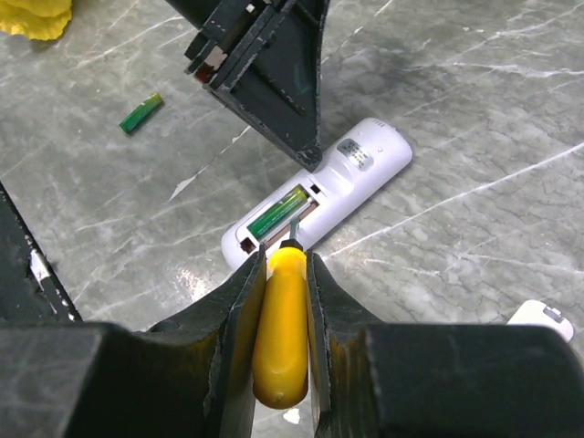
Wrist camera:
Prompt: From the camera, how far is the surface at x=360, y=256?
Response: 23.2 centimetres.

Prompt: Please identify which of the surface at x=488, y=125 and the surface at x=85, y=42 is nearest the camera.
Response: The surface at x=488, y=125 is closer to the camera.

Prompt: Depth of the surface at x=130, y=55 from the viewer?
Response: That's 34.4 centimetres.

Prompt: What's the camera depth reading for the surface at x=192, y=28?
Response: About 33.9 centimetres from the camera.

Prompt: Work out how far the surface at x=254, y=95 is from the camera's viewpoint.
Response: Around 19.4 centimetres.

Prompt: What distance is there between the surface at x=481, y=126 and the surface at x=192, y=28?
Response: Approximately 27.2 centimetres.

